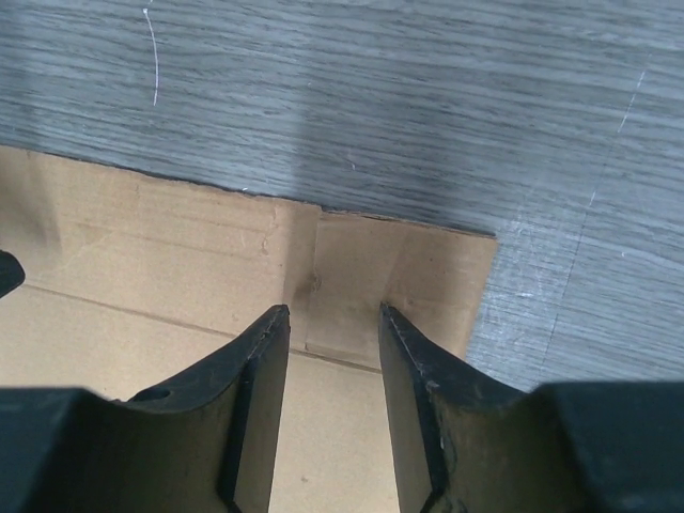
What's the distance to the spot at pixel (524, 366) from the camera position (millimetres)? approximately 148 mm
the depth at the spot at pixel (203, 420) (millimetres)? approximately 57 mm
distance from the spot at pixel (155, 151) to the spot at pixel (327, 274) (millimetres)? approximately 75 mm
How far from the camera would you say the spot at pixel (155, 151) is (millimetres)? approximately 148 mm
I'm wondering how far the spot at pixel (203, 420) is from the spot at pixel (621, 180). [millimetres] approximately 129 mm
At what distance from the camera does the spot at pixel (490, 302) appear (millimetres)? approximately 143 mm
depth from camera for the spot at pixel (121, 167)
[millimetres] approximately 153 mm
